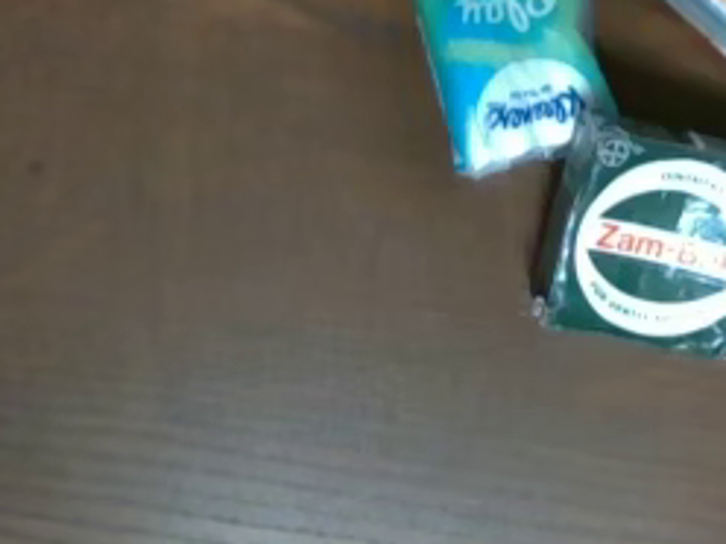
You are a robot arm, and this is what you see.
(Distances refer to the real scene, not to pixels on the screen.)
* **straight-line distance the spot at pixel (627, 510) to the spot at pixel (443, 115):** 14.2cm.
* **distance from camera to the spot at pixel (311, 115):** 31.0cm.
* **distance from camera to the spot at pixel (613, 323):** 27.5cm.
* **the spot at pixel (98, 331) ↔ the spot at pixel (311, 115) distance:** 9.4cm.
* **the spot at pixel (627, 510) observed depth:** 30.2cm.
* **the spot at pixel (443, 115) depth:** 30.7cm.
